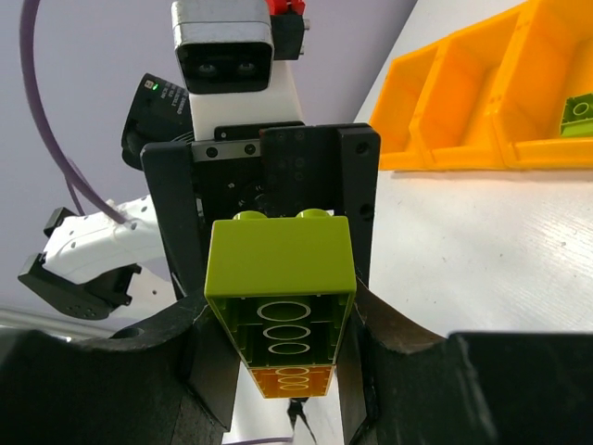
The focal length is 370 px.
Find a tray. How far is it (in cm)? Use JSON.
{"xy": [463, 103], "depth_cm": 50.5}
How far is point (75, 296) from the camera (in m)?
0.419
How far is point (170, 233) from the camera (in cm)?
17.3
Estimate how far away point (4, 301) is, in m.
0.753
